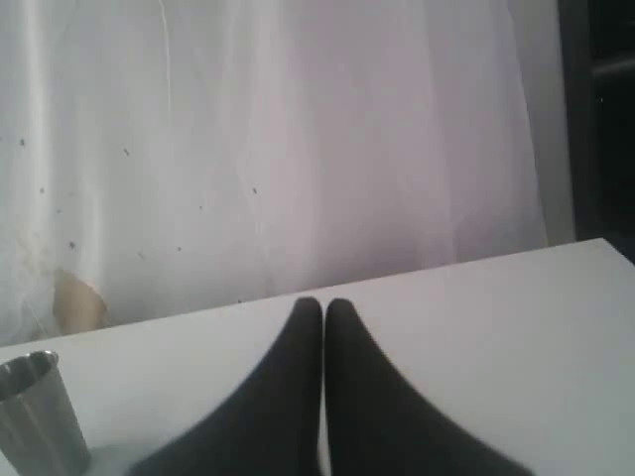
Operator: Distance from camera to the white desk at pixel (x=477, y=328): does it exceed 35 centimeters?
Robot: Yep
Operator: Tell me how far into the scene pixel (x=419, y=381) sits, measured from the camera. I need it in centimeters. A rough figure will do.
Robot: Approx. 53 centimeters
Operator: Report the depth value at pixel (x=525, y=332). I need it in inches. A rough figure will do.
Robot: Approx. 22 inches
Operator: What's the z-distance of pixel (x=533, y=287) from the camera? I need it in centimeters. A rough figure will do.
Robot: Approx. 65 centimeters
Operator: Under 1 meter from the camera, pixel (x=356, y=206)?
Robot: Yep
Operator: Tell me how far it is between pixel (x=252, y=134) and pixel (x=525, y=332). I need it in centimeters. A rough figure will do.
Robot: Approx. 48 centimeters
